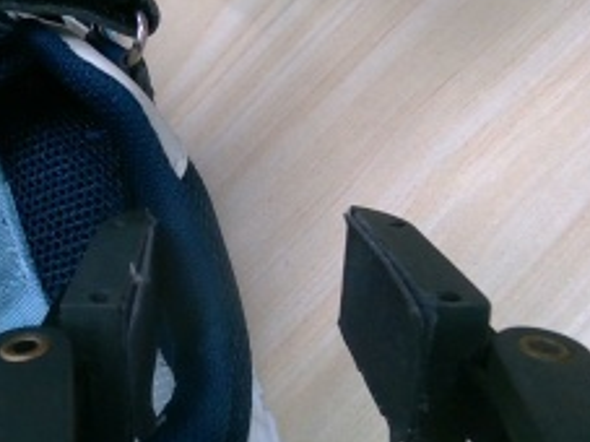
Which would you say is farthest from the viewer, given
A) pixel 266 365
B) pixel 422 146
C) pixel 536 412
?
pixel 422 146

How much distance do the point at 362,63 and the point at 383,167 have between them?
36 millimetres

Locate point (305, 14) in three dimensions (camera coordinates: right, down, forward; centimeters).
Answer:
(0.3, -7.0, 19.5)

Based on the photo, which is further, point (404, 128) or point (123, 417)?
point (404, 128)

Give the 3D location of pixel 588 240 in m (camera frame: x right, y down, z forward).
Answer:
(0.089, 0.006, 0.191)

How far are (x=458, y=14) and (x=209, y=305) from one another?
0.490 feet

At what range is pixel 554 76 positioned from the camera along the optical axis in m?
0.202

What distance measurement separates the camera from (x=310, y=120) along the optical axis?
188mm

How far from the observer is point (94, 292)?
6.9 centimetres

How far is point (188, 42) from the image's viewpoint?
0.614ft

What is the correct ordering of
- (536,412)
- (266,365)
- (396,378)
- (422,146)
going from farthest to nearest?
(422,146), (266,365), (396,378), (536,412)

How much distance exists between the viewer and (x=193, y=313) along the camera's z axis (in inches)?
3.93

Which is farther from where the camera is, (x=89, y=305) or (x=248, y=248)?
(x=248, y=248)

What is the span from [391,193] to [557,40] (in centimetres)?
7.9

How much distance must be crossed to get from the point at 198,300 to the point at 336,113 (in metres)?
0.106

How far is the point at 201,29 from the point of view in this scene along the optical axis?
18.9 centimetres

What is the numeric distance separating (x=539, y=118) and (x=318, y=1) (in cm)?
8.2

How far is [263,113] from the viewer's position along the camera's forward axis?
7.32 inches

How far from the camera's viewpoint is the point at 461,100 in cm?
19.6

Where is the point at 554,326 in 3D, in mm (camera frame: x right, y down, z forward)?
(76, 32, 184)

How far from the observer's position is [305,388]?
0.561ft

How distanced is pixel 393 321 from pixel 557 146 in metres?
0.136
